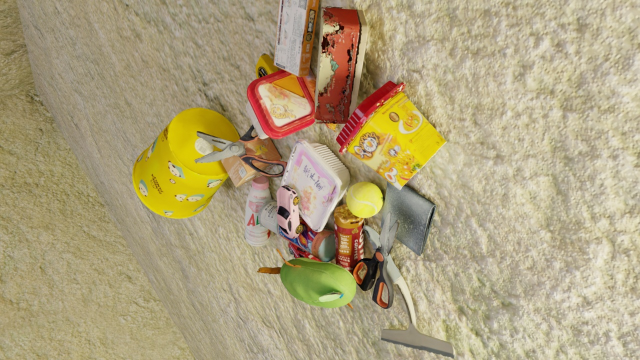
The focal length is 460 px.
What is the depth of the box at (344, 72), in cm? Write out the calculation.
Edge pixels: (346, 8), (335, 123)
Real size across the line of sight ~ 17.9 cm
Size in the image = sqrt((346 - 335)**2 + (123 - 8)**2) = 116 px
Depth = focal length * real size / size in the image = 460 * 17.9 / 116 = 71.0 cm
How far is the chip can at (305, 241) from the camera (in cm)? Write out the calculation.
Edge pixels: (260, 211), (335, 250)
Real size across the line of sight ~ 19.0 cm
Size in the image = sqrt((335 - 260)**2 + (250 - 211)**2) = 85 px
Depth = focal length * real size / size in the image = 460 * 19.0 / 85 = 102.8 cm
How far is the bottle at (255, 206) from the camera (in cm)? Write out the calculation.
Edge pixels: (258, 177), (257, 246)
Real size across the line of sight ~ 17.4 cm
Size in the image = sqrt((258 - 257)**2 + (246 - 177)**2) = 69 px
Depth = focal length * real size / size in the image = 460 * 17.4 / 69 = 116.0 cm
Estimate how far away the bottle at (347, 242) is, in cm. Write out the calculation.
Edge pixels: (346, 204), (349, 270)
Real size across the line of sight ~ 13.2 cm
Size in the image = sqrt((349 - 346)**2 + (270 - 204)**2) = 66 px
Depth = focal length * real size / size in the image = 460 * 13.2 / 66 = 92.0 cm
